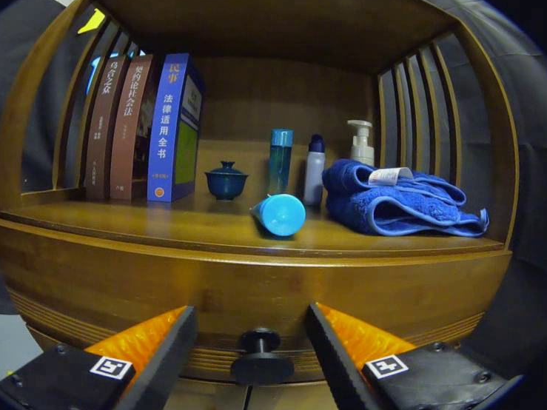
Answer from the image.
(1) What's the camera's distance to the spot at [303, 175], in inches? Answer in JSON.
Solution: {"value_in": 19.3}
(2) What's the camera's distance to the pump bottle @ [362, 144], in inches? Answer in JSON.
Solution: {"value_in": 16.3}
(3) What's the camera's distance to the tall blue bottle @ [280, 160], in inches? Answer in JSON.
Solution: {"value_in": 15.6}
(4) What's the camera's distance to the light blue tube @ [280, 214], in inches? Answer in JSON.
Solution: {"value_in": 6.9}
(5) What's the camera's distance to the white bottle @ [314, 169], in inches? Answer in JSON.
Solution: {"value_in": 16.0}
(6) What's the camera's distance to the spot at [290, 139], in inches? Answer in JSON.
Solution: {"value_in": 15.2}
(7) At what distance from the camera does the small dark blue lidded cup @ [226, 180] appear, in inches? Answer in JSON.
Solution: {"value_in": 14.7}
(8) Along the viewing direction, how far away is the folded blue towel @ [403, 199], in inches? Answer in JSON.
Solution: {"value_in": 8.1}
